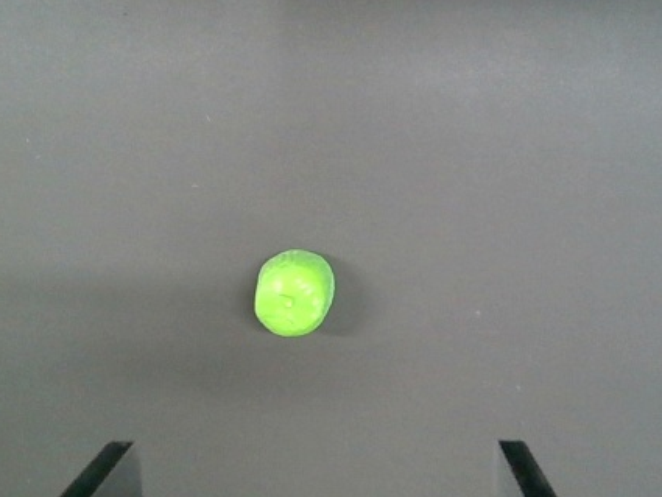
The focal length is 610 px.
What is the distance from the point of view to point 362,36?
0.53m

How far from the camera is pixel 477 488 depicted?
608 millimetres

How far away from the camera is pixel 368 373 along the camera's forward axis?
1.945 ft

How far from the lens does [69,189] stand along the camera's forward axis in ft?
1.90

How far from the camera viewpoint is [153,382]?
0.61m

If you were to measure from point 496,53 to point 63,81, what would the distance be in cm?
39.5

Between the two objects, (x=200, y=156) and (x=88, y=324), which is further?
(x=88, y=324)

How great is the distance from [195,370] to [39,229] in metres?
0.20

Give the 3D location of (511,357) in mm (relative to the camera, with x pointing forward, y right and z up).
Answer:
(579, 175, -106)

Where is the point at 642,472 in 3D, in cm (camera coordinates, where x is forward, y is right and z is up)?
(59.2, 31.3, -22.5)

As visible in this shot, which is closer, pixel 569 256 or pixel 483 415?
pixel 569 256

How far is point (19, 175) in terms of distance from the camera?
581 millimetres

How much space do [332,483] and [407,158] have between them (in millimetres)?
339

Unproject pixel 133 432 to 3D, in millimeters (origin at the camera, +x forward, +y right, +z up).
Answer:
(624, -204, -190)

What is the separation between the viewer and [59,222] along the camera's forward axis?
58.7 cm

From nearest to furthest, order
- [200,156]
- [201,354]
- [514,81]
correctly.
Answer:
[514,81], [200,156], [201,354]

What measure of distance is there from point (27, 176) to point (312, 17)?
30.9 cm

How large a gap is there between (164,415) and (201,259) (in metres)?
0.17

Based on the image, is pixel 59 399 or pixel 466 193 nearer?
pixel 466 193

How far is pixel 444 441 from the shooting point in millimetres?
601

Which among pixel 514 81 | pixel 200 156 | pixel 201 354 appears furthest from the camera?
pixel 201 354

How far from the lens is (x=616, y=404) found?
58.0 centimetres

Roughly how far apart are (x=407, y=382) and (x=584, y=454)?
19.3 cm
